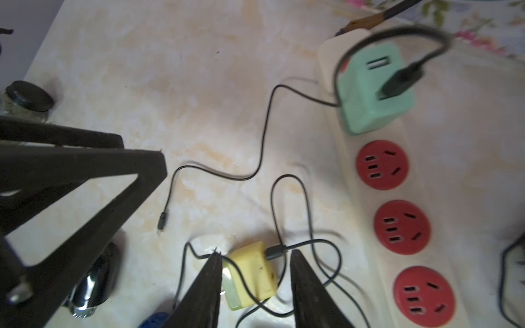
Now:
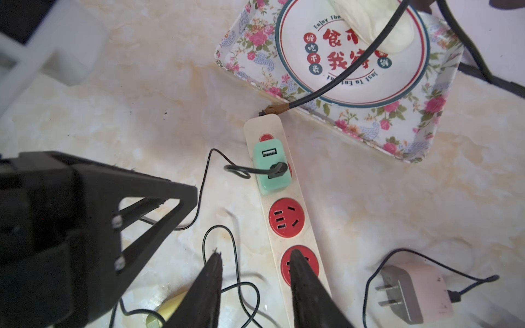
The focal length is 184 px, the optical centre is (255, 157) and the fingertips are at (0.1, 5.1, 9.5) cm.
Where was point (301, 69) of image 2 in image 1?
out of view
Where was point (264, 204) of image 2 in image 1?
[350, 147]
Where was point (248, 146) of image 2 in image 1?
[325, 77]
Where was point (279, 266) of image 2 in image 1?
[369, 223]
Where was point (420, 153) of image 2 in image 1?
out of view
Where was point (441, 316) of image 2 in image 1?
out of view
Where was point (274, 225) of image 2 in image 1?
[364, 174]
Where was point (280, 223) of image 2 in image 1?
[374, 172]
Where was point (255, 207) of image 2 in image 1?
[330, 156]
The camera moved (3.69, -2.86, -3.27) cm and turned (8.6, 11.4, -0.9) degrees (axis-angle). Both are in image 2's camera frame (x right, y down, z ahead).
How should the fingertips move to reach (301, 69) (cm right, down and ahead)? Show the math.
Same point in image 1: out of view, so can't triangulate
Depth ≈ 25.4 cm
Right of the camera ≈ 6.4 cm
Down from the camera ≈ -11.4 cm
Offset = (right, down, depth) − fingertips = (6.4, -11.4, 25.4) − (0.1, 5.1, 9.5) = (6.3, -16.5, 15.9) cm
Between the fingers? no
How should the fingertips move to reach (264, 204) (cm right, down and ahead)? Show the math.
Same point in image 1: (350, 147)
Lens distortion: small
Corrected for the turn = (350, 147) rotated by (-8.6, -11.4, 0.9) degrees = (308, 176)
Shift in x = 308 − 264 = 44 px
Pixels from centre = 308 − 255 = 53 px
Depth = (focal length × move right − pixels from centre × move ahead) ÷ shift = (184 × 3.69 − 53 × (-3.27)) ÷ 44 = (678.96 − (-173.31)) ÷ 44 = 852.27 ÷ 44 = 19.4 cm
Right of the camera ≈ 1.0 cm
Down from the camera ≈ 4.5 cm
Offset = (right, down, depth) − fingertips = (1.0, 4.5, 19.4) − (0.1, 5.1, 9.5) = (0.9, -0.6, 9.9) cm
Between the fingers? no
